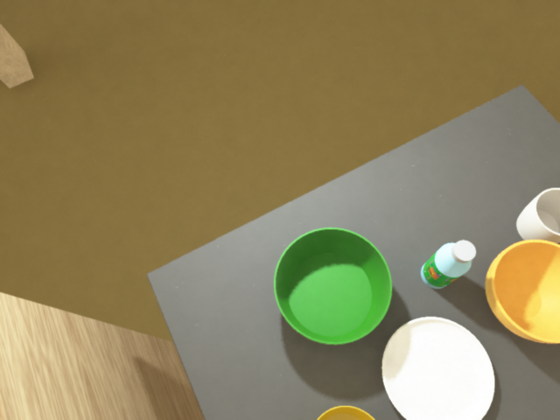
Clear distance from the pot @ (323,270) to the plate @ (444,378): 39 millimeters
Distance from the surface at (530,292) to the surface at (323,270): 345 millimeters
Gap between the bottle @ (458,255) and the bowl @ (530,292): 37 millimeters
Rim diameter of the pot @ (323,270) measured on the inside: 175 millimeters
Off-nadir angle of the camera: 22 degrees
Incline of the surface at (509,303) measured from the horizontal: 0 degrees
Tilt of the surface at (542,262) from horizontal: 60 degrees
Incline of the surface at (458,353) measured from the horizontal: 0 degrees
